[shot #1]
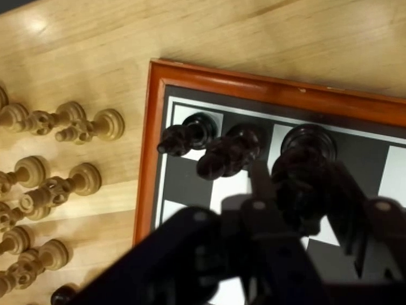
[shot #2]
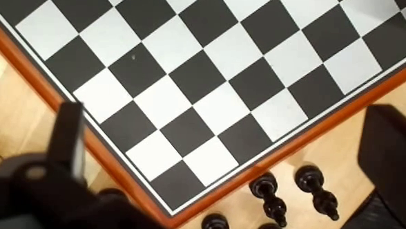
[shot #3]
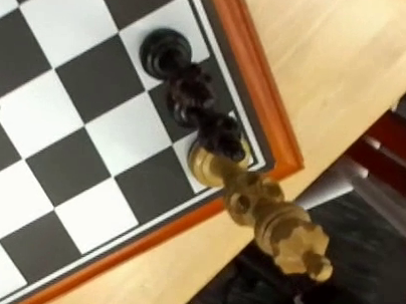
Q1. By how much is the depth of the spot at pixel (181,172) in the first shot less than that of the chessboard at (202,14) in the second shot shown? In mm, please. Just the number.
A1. 125

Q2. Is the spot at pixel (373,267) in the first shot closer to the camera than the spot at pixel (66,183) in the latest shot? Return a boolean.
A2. true

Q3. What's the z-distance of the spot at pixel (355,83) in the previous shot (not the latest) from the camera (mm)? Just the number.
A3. 495

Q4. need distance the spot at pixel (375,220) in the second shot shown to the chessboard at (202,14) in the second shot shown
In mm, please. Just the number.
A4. 1602

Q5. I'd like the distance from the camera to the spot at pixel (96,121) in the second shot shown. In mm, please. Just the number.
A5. 468

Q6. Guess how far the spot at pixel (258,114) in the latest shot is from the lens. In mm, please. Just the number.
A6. 462

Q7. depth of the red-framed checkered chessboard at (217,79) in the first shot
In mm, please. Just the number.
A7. 302

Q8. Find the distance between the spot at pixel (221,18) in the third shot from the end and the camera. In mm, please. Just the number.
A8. 304

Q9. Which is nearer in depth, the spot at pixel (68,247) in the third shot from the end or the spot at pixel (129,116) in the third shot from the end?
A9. spot at pixel (129,116) in the third shot from the end

